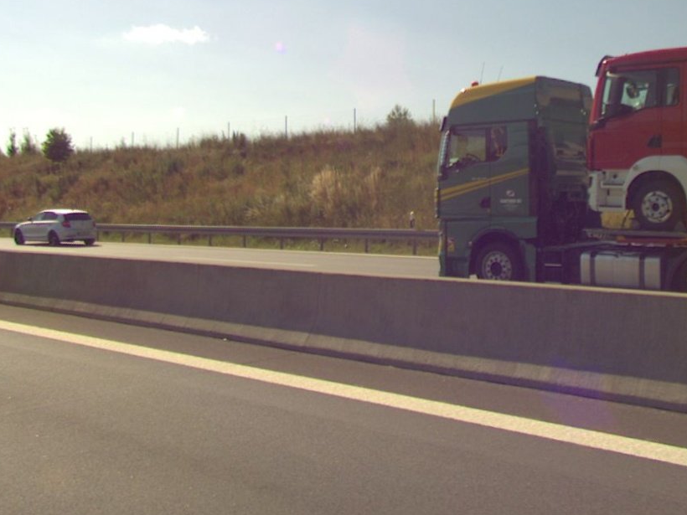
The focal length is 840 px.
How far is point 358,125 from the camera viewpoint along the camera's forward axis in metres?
42.0

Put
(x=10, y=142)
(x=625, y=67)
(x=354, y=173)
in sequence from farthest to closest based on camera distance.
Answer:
(x=10, y=142) > (x=354, y=173) > (x=625, y=67)

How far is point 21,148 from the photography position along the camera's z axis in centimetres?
6885

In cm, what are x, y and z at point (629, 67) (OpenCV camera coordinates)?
(444, -287, 1264)

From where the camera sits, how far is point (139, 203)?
45711mm

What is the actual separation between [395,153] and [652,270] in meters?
25.5

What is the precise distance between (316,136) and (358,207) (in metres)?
10.1

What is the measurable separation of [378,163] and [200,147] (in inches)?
668

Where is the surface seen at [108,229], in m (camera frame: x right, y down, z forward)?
(-8.82, -1.04, 31.71)

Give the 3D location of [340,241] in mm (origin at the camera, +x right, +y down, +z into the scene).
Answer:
(-113, -652, 32813)

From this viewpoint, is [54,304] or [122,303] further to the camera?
[54,304]

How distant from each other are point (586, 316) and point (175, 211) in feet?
120

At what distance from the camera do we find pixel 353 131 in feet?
138

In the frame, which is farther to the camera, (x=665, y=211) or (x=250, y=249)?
(x=250, y=249)

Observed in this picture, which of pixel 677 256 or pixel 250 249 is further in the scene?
pixel 250 249

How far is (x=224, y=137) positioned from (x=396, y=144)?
14.4 metres

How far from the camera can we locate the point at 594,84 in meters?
13.0

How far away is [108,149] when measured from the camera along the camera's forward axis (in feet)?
188

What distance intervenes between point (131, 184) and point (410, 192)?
20494 millimetres

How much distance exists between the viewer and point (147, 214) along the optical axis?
43067 mm

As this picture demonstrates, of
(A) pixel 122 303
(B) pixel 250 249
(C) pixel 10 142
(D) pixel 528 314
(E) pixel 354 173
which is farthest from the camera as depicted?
(C) pixel 10 142

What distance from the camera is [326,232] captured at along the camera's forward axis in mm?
28102

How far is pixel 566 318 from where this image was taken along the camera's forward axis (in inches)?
255
